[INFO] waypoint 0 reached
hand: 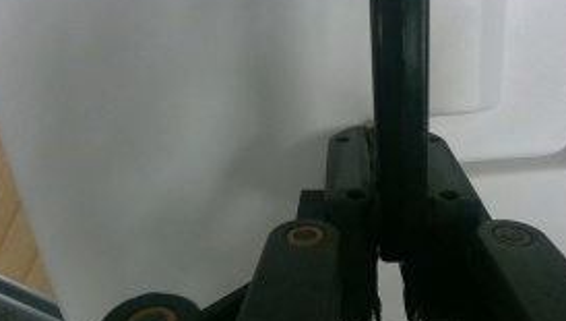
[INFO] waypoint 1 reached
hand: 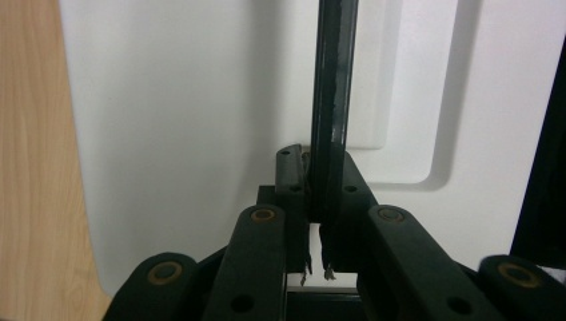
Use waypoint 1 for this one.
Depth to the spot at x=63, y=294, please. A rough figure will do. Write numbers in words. thirty-three centimetres
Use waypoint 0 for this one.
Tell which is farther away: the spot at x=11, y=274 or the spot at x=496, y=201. the spot at x=11, y=274
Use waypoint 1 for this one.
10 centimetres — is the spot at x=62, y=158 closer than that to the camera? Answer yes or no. no
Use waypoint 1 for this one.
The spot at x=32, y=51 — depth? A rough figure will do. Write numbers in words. twenty-nine centimetres
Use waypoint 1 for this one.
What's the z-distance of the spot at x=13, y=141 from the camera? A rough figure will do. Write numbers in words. thirty-one centimetres
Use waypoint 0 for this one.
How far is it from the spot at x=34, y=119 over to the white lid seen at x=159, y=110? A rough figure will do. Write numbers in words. three centimetres
